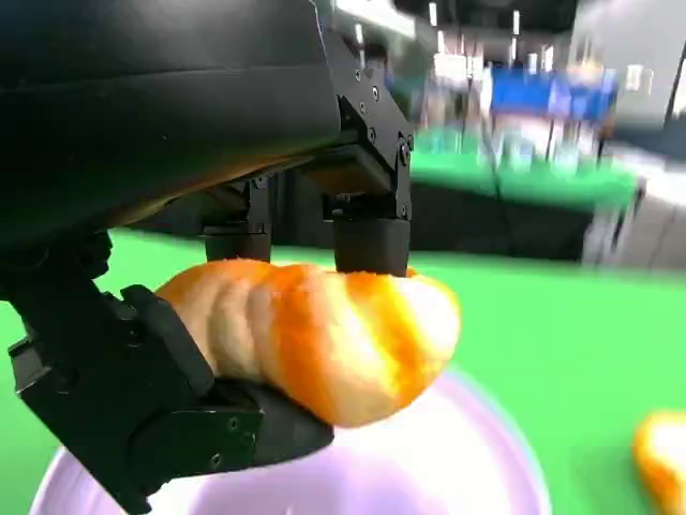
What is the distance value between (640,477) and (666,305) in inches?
11.14

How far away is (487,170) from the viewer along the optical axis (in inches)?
31.61

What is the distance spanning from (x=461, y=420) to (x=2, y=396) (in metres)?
0.252

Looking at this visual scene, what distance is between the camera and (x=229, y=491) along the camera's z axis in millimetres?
181

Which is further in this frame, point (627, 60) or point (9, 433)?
point (627, 60)

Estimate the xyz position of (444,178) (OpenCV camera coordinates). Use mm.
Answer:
(179, -151, 793)

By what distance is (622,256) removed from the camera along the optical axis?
843mm

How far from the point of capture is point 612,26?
1125 mm

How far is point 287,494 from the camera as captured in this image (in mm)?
183

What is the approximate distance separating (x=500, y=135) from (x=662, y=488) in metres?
0.737

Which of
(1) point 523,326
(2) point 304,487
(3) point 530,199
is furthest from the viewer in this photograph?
(3) point 530,199

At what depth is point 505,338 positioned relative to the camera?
336mm

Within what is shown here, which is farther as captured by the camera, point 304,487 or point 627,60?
point 627,60

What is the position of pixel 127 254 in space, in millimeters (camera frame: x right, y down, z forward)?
(-241, -5, 456)

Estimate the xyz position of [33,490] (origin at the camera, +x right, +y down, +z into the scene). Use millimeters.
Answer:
(-134, 99, 177)

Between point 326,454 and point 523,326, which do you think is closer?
point 326,454

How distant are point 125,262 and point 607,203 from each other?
79.8cm

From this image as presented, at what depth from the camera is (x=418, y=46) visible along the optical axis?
1309 mm

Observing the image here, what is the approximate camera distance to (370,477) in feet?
0.637

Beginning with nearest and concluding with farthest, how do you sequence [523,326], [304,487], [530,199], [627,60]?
[304,487], [523,326], [530,199], [627,60]

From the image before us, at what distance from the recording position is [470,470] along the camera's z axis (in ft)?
0.658

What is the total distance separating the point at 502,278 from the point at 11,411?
1.407 feet

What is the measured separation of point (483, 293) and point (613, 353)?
12.7cm
